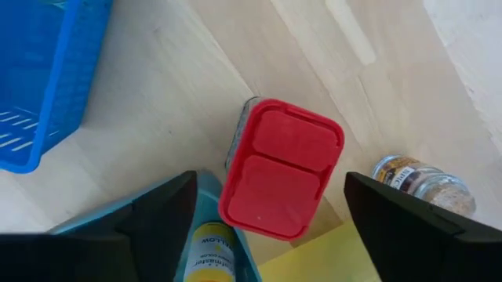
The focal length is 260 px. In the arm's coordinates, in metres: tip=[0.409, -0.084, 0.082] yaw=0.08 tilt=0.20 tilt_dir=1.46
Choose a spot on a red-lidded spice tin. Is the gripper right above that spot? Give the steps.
Red-lidded spice tin: pixel (281, 166)
Where the gripper would land: (271, 175)
Gap right in the image ~ 0.004 m
Gap up in the image ~ 0.005 m
Image right, in the arm's axes = (cos(yaw), sin(yaw)) = (cos(0.08), sin(0.08)) = (0.997, 0.080)
Image up, in the arm's axes = (-sin(yaw), cos(yaw)) = (-0.080, 0.997)
Move = gap right * image right + gap up * image up = 0.004 * (0.997, 0.080) + 0.005 * (-0.080, 0.997) = (0.004, 0.005) m
New position = tip + move = (0.409, -0.084) + (0.004, 0.005) = (0.413, -0.079) m
Length of the move = sqrt(0.004**2 + 0.005**2) = 0.006 m
Lined up (within 0.02 m)? 0.006 < 0.02, so yes
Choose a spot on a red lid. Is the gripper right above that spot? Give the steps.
Red lid: pixel (235, 168)
Where the gripper would land: (271, 175)
Gap right in the image ~ -0.017 m
Gap up in the image ~ 0.003 m
Image right, in the arm's axes = (cos(yaw), sin(yaw)) = (cos(0.08), sin(0.08)) = (0.997, 0.080)
Image up, in the arm's axes = (-sin(yaw), cos(yaw)) = (-0.080, 0.997)
Move = gap right * image right + gap up * image up = -0.017 * (0.997, 0.080) + 0.003 * (-0.080, 0.997) = (-0.017, 0.002) m
New position = tip + move = (0.409, -0.084) + (-0.017, 0.002) = (0.392, -0.082) m
Length of the move = sqrt((-0.017)**2 + 0.002**2) = 0.017 m
Lined up (within 0.02 m)? 0.017 < 0.02, so yes
